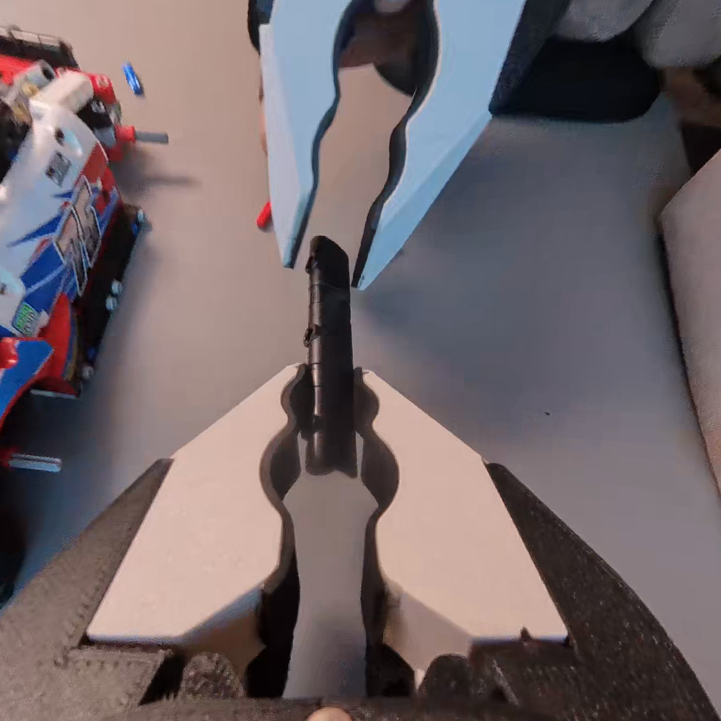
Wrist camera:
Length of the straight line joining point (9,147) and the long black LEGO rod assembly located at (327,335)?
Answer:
133 mm
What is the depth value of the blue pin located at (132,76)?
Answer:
255 mm
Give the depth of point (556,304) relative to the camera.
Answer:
241 mm
